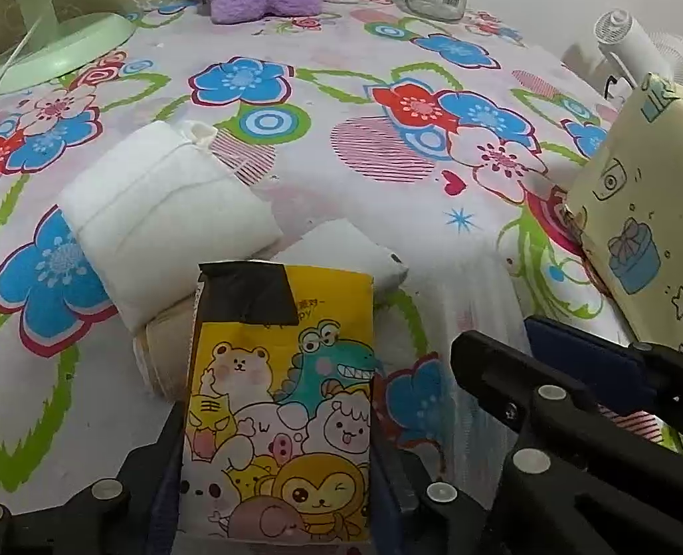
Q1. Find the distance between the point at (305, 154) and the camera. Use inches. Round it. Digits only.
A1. 8

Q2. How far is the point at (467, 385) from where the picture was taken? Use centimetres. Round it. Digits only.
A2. 12

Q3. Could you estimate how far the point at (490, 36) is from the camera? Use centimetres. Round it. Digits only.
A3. 40

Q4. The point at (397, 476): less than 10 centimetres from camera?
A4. Yes.

